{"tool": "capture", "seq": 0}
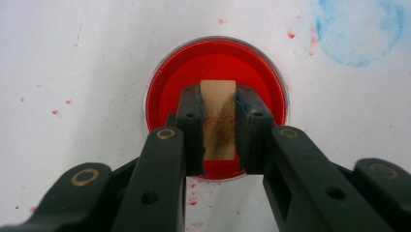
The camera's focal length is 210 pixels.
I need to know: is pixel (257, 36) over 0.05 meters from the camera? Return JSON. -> {"result": true}
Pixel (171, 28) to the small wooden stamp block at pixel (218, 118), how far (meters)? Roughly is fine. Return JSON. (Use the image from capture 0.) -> {"result_m": 0.06}
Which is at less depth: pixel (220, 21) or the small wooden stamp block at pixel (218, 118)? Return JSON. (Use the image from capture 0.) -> {"result": "small wooden stamp block at pixel (218, 118)"}
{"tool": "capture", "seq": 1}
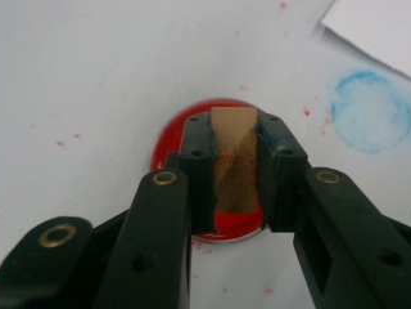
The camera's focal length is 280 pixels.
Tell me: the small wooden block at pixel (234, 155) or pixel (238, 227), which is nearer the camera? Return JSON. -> {"result": "small wooden block at pixel (234, 155)"}
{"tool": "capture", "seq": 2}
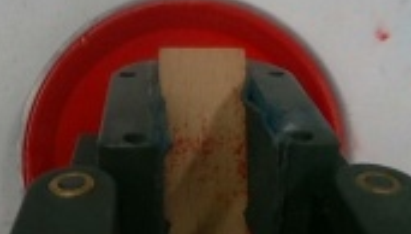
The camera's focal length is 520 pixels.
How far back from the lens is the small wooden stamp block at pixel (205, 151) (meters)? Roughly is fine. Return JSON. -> {"result_m": 0.10}
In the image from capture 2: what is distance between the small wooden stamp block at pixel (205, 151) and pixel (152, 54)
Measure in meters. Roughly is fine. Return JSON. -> {"result_m": 0.04}
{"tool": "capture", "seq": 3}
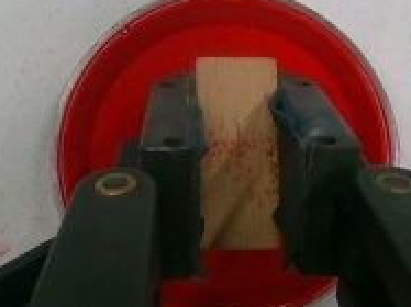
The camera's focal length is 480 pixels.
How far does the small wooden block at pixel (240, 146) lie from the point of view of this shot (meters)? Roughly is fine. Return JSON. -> {"result_m": 0.10}
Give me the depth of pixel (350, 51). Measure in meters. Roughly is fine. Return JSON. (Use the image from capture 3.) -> {"result_m": 0.11}
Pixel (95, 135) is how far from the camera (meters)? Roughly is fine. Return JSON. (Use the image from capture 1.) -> {"result_m": 0.18}
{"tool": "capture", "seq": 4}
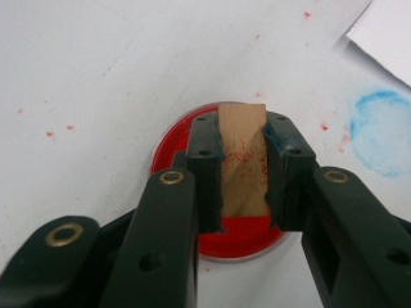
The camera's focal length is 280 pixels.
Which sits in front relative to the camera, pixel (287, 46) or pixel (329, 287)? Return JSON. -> {"result": "pixel (329, 287)"}
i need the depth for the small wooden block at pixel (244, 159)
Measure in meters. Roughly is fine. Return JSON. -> {"result_m": 0.10}
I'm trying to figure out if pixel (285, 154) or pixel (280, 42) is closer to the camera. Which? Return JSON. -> {"result": "pixel (285, 154)"}
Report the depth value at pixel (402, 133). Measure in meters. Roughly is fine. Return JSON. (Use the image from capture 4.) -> {"result_m": 0.15}
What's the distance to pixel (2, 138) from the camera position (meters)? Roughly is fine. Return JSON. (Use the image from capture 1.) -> {"result_m": 0.19}
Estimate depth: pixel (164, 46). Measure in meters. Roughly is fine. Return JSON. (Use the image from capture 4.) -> {"result_m": 0.17}
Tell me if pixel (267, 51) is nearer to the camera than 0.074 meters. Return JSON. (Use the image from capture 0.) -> {"result": false}
